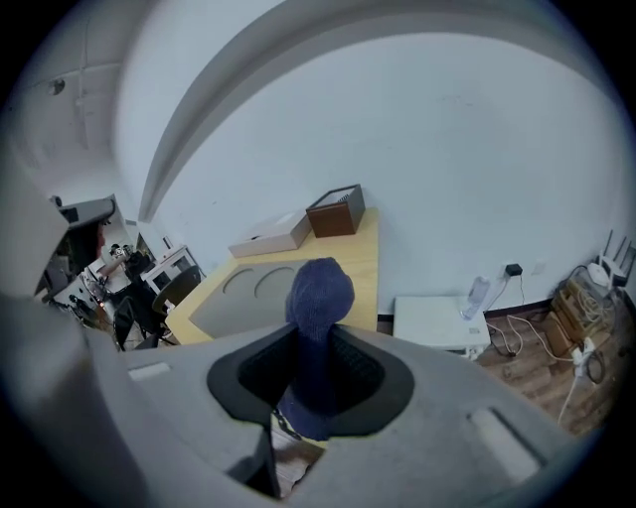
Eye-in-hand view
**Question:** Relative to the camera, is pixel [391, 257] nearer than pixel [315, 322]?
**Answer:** no

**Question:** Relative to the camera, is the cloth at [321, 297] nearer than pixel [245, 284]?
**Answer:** yes

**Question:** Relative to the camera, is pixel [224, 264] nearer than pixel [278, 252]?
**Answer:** no

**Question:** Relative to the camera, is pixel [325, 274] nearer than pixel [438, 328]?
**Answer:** yes

